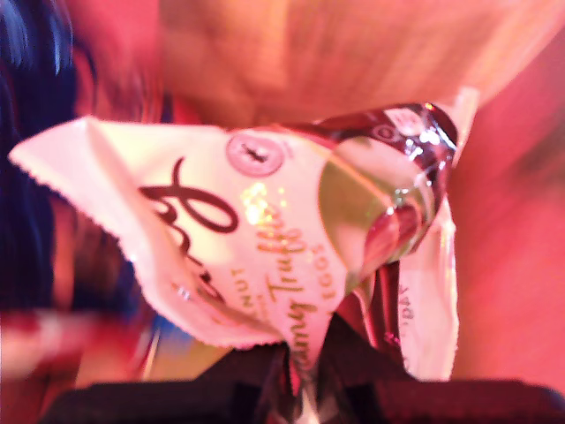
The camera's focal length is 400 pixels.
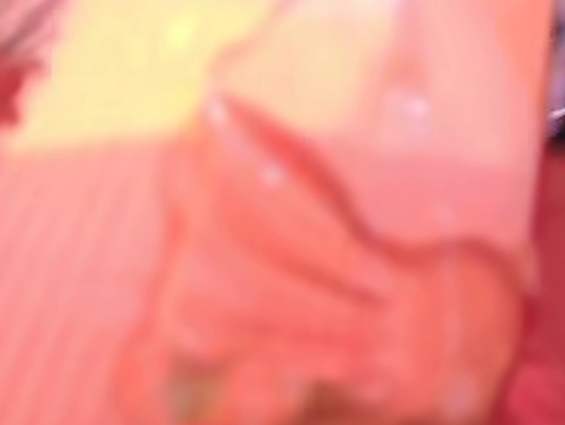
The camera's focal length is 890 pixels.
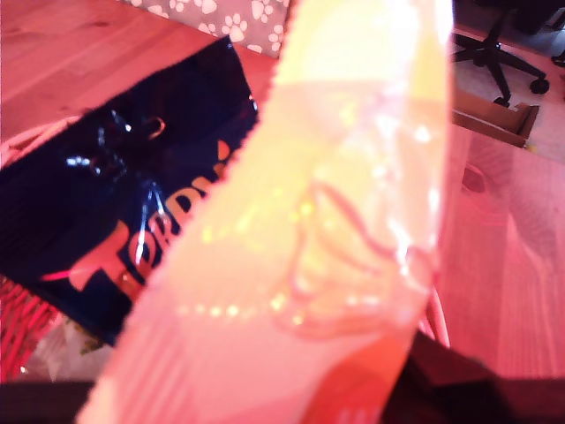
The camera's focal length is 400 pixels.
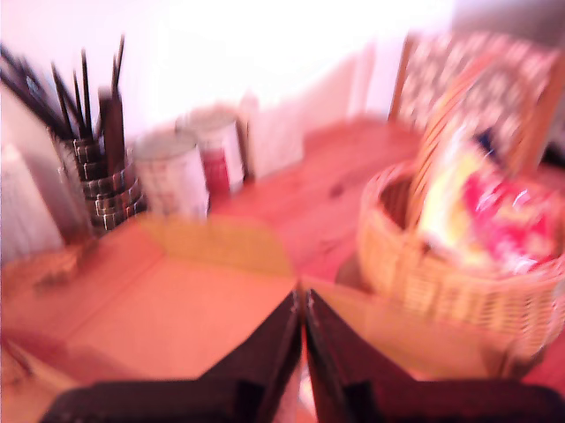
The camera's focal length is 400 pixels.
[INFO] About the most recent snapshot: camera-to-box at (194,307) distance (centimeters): 41.2
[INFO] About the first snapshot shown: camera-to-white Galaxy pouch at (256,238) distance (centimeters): 8.8
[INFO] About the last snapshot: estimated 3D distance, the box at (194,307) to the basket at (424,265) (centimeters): 23.0
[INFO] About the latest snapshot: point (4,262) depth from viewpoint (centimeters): 53.6
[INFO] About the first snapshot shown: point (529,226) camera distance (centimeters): 26.2
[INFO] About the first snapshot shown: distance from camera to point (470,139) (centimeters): 27.6
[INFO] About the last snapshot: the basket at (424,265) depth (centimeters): 35.2
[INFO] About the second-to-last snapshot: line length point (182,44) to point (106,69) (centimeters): 10.0
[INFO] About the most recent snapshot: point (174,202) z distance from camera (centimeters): 58.4
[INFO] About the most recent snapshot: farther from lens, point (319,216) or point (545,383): point (319,216)
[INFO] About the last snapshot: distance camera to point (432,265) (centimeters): 34.6
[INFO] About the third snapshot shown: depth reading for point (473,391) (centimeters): 6.1
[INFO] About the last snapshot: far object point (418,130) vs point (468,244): point (418,130)
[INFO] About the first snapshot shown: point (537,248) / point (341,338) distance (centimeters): 21.8
